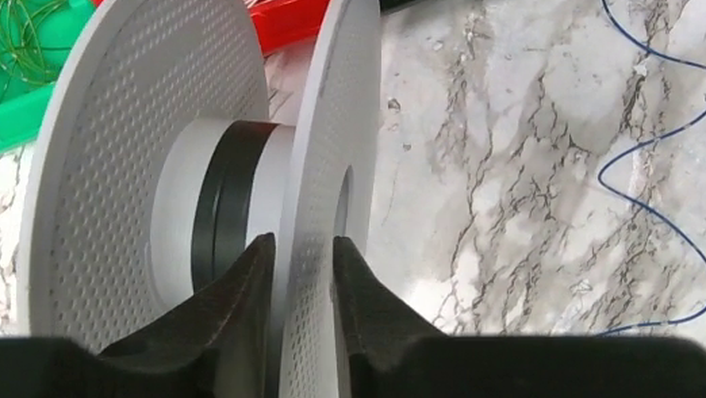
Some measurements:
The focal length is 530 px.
Operator: the grey perforated spool at (165,56) less than 4 cm from the end effector fingertips
a: No b: Yes
Robot: a
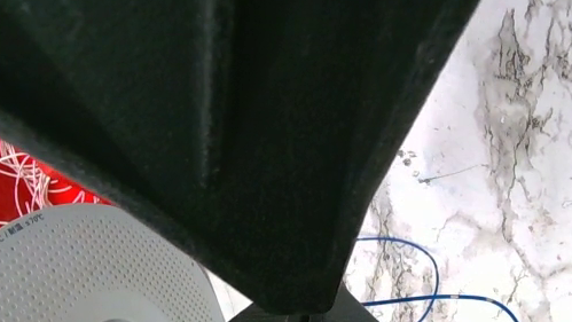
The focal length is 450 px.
Operator: the grey perforated spool less than 28 cm from the end effector fingertips
a: Yes b: No
Robot: a
